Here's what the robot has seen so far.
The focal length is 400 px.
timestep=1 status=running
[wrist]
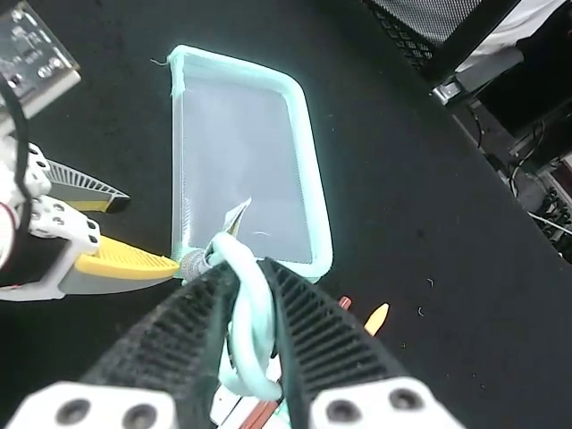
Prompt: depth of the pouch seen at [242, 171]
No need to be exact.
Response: 0.36 m

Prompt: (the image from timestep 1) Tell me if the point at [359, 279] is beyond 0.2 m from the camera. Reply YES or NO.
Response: YES

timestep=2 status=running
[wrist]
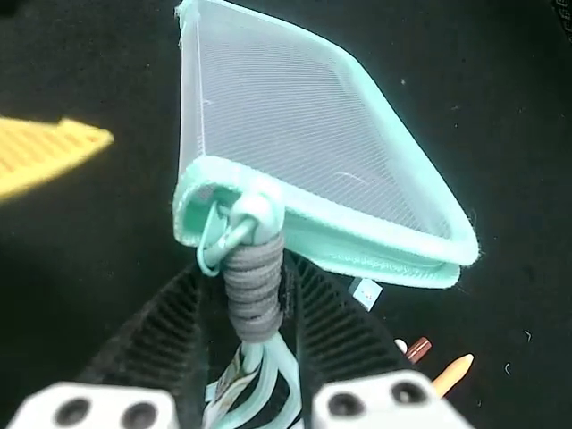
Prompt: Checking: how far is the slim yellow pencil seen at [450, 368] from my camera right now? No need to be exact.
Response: 0.29 m

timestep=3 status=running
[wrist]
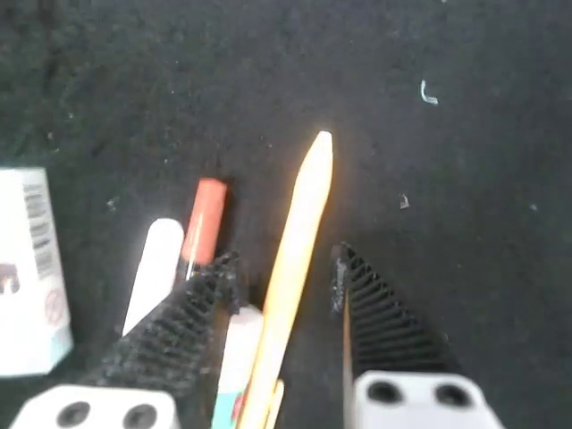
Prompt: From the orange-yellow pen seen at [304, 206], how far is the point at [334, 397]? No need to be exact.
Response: 0.07 m

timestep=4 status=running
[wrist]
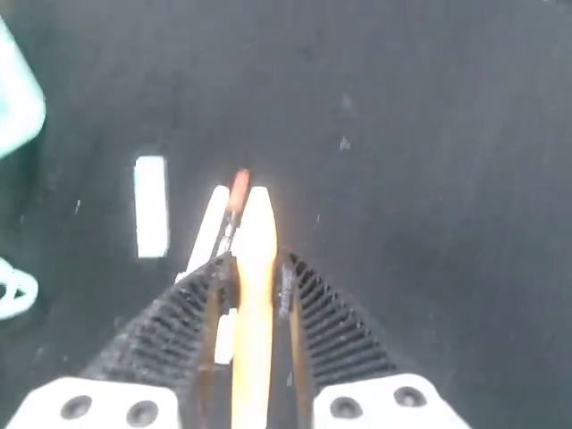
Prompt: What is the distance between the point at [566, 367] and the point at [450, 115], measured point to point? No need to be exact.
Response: 0.21 m

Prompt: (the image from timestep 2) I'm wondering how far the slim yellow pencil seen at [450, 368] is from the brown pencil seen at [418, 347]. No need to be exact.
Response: 0.03 m

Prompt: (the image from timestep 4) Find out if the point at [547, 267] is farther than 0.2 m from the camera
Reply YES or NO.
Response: YES

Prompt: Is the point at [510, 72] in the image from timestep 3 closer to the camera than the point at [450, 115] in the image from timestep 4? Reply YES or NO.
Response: YES

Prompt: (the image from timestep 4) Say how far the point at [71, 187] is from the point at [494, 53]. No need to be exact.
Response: 0.32 m

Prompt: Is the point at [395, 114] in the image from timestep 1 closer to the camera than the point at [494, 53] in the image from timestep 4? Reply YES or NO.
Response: NO

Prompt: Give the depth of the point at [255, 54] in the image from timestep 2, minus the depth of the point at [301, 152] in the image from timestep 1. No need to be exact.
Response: -0.11 m

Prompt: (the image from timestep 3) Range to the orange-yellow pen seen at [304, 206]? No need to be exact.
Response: 0.13 m

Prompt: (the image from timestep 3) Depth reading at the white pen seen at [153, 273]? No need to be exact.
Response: 0.13 m

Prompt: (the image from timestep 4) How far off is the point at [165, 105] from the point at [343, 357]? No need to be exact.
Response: 0.23 m

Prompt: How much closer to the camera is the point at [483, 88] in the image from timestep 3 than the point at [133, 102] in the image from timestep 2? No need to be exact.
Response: 0.13 m

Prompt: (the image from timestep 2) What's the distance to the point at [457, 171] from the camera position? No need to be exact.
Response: 0.32 m

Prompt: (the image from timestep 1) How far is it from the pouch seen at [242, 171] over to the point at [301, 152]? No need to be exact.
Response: 0.06 m

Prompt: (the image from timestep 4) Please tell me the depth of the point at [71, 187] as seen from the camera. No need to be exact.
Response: 0.26 m

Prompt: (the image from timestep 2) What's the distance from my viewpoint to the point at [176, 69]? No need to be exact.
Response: 0.28 m

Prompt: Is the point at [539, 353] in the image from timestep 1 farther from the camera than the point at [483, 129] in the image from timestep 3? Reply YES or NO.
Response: YES

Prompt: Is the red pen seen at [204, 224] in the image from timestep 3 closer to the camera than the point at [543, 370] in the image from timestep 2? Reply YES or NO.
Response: YES

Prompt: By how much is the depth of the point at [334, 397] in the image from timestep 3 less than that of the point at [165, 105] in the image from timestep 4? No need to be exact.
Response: 0.13 m

